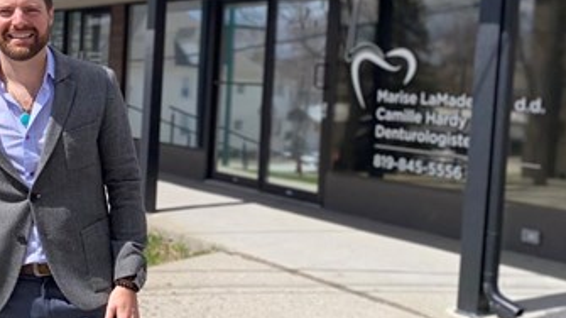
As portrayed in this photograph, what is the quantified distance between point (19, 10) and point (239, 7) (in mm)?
8502

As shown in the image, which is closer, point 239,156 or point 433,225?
point 433,225

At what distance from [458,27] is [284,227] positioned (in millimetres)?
2563

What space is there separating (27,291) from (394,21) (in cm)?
679

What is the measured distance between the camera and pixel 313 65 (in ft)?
31.2

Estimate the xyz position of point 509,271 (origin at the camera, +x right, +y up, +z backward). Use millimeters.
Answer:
(1801, -893, -6819)

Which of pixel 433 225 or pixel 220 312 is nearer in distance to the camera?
pixel 220 312

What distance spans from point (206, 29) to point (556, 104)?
16.7 feet

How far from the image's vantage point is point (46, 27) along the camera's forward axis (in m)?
2.25

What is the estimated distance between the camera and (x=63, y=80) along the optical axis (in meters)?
2.34

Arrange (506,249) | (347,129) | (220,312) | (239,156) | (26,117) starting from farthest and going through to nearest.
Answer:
(239,156) > (347,129) > (506,249) > (220,312) > (26,117)

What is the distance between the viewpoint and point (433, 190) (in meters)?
8.15

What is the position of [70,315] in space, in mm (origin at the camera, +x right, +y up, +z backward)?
(-613, -452, -2329)

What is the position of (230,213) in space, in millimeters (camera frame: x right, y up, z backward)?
(-551, -574, -8560)

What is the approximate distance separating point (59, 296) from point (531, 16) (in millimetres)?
6090

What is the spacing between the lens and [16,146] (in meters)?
2.29

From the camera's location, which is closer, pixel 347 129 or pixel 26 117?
pixel 26 117

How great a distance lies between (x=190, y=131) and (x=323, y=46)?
9.03 feet

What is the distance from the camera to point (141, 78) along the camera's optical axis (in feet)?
40.5

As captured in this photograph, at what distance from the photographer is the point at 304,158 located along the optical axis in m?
9.63

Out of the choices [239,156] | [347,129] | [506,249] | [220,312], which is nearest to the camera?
[220,312]

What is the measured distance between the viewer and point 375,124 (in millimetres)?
8717

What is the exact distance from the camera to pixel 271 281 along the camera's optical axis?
19.7 ft
